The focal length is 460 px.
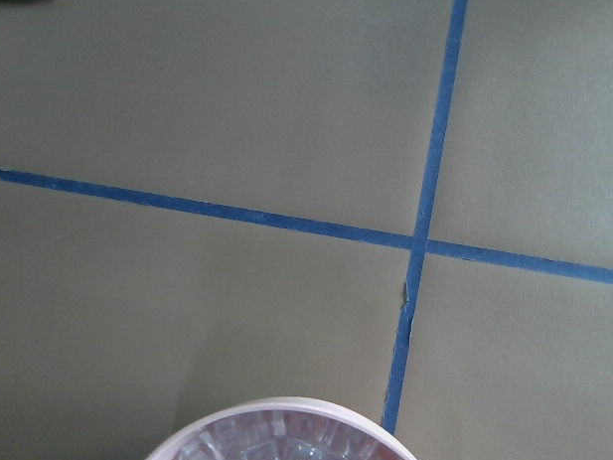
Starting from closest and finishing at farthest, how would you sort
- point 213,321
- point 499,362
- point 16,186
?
point 499,362 < point 213,321 < point 16,186

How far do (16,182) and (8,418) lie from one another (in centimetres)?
18.8

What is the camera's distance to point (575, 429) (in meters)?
0.313

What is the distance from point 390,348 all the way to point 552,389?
0.114m

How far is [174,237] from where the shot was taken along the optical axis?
356mm

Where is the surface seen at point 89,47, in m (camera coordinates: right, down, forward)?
(-0.176, -0.148, 0.373)

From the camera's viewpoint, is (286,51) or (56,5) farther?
(56,5)

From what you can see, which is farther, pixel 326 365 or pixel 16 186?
pixel 16 186

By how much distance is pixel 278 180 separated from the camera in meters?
0.348

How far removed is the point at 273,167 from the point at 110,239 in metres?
0.141

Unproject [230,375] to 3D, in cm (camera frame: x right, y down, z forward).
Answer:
(-5.6, 10.8, 34.5)

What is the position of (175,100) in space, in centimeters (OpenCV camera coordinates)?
(-10.3, -10.2, 36.2)

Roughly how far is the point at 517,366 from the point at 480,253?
0.269 feet

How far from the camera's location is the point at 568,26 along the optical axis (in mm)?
328

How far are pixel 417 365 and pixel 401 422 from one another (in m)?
0.042

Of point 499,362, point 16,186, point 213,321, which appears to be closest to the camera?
point 499,362

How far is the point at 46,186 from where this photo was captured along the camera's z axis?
371 mm

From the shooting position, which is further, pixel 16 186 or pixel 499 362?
pixel 16 186

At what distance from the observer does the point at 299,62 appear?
1.151ft

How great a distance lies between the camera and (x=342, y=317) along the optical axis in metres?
0.337

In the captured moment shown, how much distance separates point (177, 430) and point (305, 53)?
30.2 centimetres

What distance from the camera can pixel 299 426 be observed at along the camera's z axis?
0.914 feet

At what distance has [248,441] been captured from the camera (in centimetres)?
28.0
